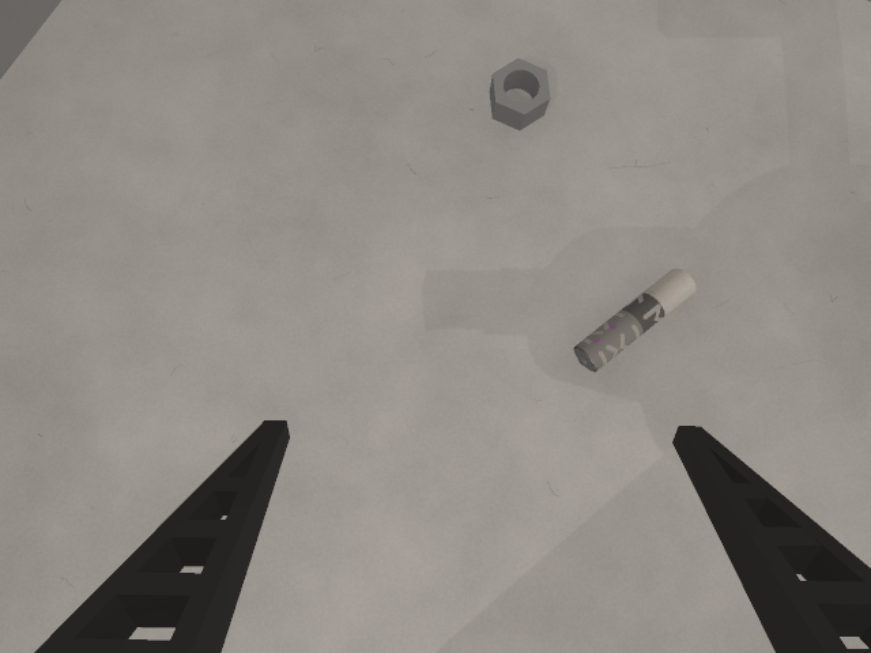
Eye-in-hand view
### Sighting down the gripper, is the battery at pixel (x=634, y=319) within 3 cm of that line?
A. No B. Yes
A

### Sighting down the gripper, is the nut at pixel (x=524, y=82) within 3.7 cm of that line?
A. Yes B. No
B

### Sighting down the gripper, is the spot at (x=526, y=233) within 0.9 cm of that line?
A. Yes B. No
B

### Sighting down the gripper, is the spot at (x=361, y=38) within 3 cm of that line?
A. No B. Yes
A

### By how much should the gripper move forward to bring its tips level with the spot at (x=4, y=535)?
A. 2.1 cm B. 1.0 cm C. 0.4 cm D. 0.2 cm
A

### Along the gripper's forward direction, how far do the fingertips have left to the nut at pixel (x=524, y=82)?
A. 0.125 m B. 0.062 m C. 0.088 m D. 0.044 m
A

